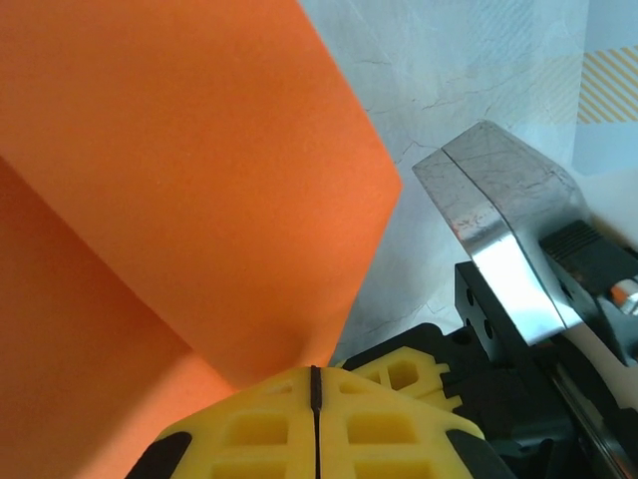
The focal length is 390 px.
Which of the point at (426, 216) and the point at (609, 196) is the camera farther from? The point at (426, 216).
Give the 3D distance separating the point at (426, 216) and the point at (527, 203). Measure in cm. 12.3 centimeters.
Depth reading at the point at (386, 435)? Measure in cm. 7.2 centimeters.
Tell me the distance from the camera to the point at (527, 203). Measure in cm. 7.3 centimeters.
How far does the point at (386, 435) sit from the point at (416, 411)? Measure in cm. 0.8 centimeters.
